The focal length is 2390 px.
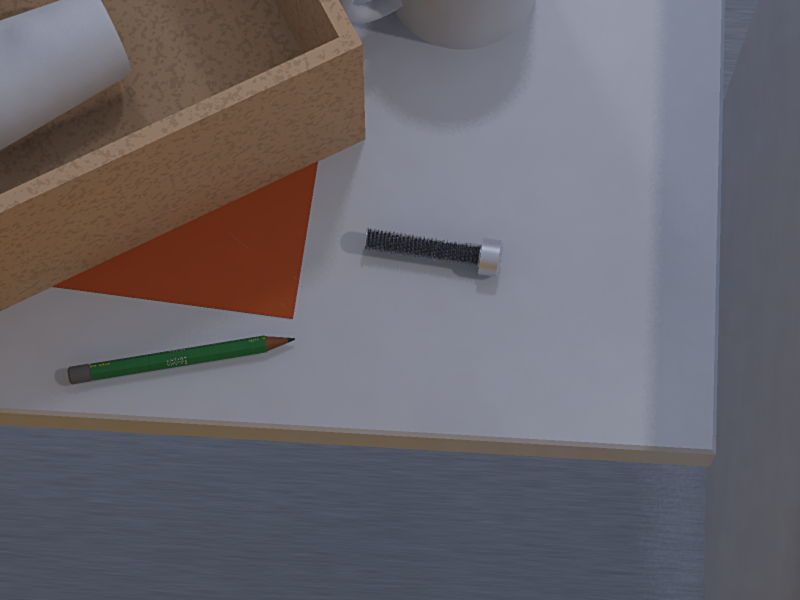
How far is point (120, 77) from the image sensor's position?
3.938 feet

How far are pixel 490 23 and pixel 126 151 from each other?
0.729ft

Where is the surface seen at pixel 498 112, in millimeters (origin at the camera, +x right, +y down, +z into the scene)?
(51, -97, 1232)

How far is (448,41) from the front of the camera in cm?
123.4

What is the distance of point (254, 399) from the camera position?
1.19 metres

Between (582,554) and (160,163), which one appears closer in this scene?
(160,163)

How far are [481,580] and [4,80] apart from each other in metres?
1.00

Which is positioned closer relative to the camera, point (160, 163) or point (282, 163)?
point (160, 163)

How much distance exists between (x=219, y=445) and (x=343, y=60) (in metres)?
1.02

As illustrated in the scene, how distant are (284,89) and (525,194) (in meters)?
0.16

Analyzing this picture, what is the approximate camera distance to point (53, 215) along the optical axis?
112.0 cm

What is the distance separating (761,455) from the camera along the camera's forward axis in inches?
69.17

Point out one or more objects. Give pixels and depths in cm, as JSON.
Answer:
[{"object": "bolt", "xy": [439, 249], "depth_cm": 119.5}]

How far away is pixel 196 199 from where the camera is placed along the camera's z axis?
46.81 inches

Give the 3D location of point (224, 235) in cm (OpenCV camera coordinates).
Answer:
(-8.9, -3.3, 121.0)

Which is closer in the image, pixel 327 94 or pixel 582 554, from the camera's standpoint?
pixel 327 94

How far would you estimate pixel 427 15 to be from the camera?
1213 millimetres

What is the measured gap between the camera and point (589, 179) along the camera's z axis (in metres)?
1.22
